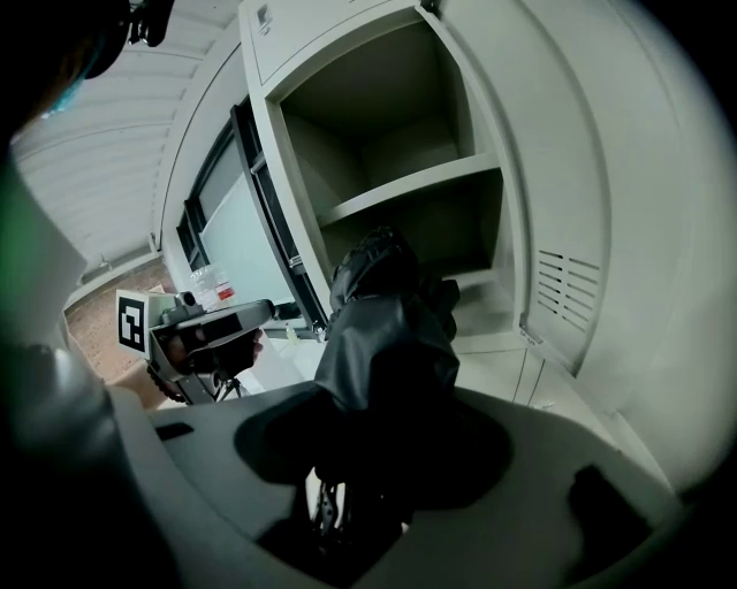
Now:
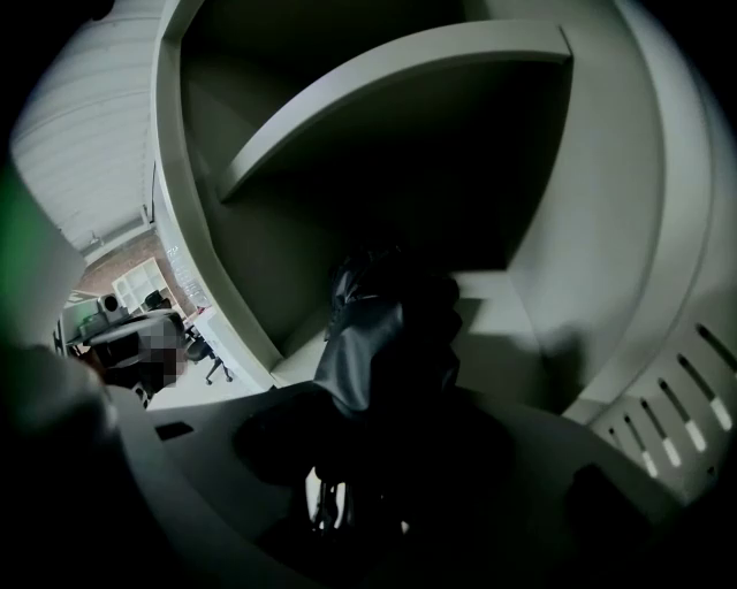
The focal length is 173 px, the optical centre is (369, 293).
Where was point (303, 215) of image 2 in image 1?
[356, 241]
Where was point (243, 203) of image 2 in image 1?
[328, 231]
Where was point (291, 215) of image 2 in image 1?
[351, 241]
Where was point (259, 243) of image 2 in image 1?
[338, 257]
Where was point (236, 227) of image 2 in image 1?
[327, 246]
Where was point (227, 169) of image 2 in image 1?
[331, 210]
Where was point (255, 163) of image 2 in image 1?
[357, 211]
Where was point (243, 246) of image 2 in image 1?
[331, 259]
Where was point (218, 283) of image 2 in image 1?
[330, 277]
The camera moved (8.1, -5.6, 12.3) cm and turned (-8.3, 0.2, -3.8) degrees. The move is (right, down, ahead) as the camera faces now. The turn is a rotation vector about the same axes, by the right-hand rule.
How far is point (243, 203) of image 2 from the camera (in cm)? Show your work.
In image 1: (328, 231)
Lens distortion: too large to triangulate
Depth ≈ 16.6 cm
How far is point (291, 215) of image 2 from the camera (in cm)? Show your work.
In image 1: (351, 241)
Lens distortion: too large to triangulate
Depth ≈ 22.9 cm
